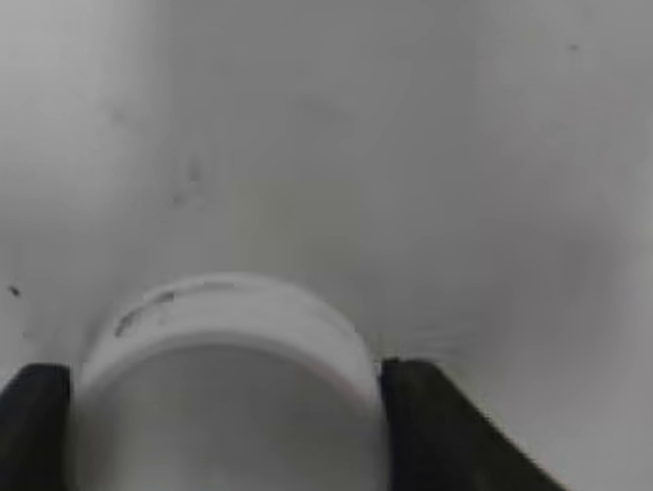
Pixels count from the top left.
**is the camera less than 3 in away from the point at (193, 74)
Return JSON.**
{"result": false}

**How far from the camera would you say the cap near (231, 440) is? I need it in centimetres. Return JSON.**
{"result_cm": 10.4}

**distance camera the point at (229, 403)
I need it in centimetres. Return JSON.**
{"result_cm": 10.3}

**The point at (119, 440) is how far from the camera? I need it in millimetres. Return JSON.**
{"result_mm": 104}

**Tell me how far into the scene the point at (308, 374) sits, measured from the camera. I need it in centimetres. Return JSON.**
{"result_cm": 10.2}

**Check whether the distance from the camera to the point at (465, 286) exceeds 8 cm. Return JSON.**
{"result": true}

